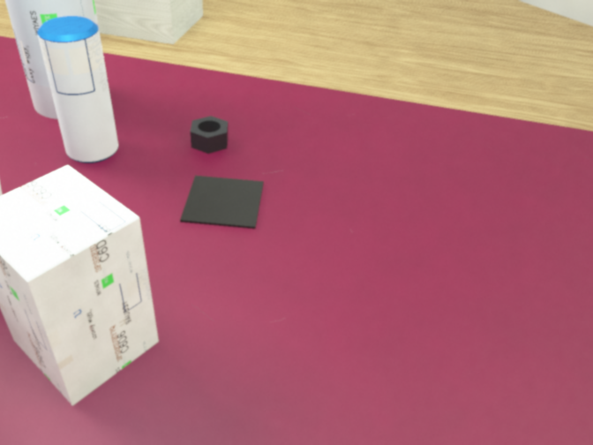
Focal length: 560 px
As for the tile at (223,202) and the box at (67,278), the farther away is the tile.
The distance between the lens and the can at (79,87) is 0.498 m.
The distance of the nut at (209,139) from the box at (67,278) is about 0.300 m.
